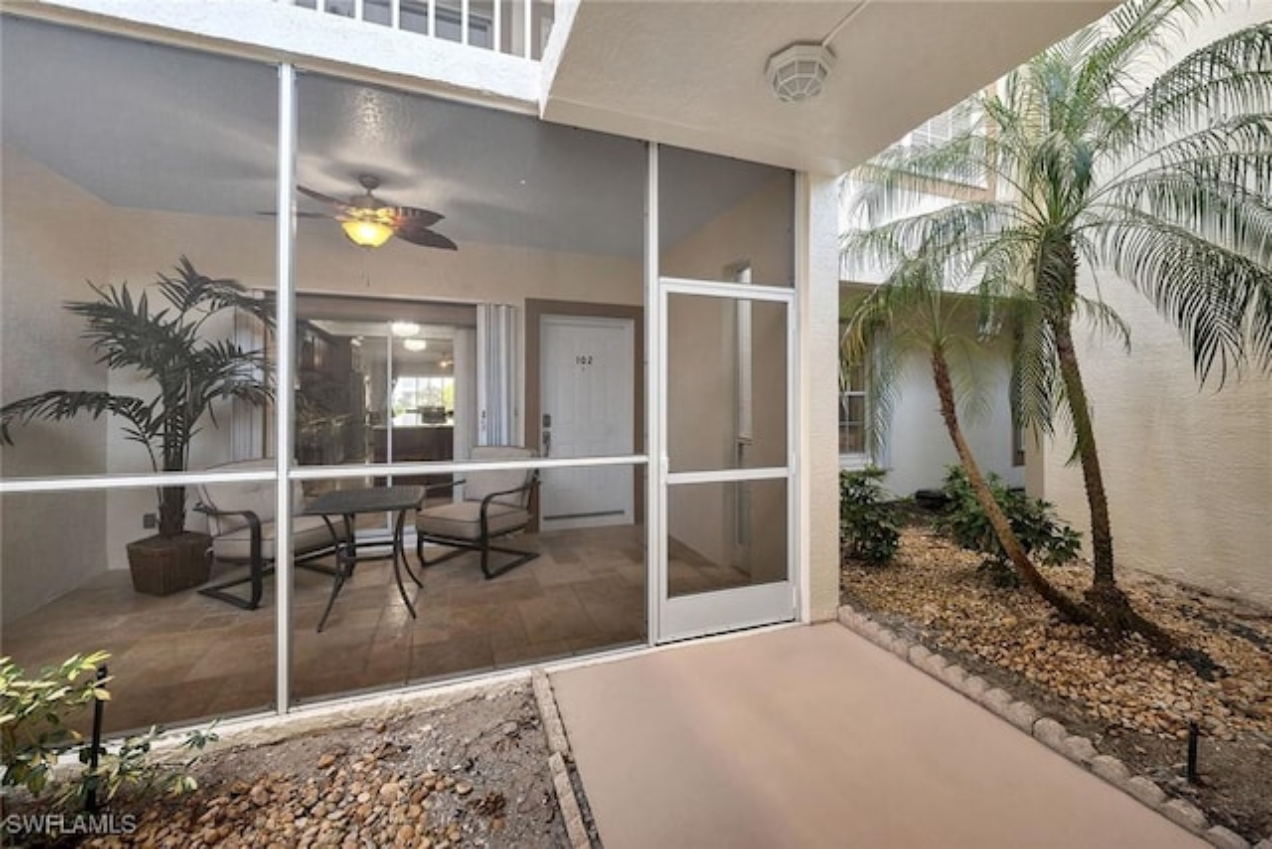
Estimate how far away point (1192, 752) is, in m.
1.867
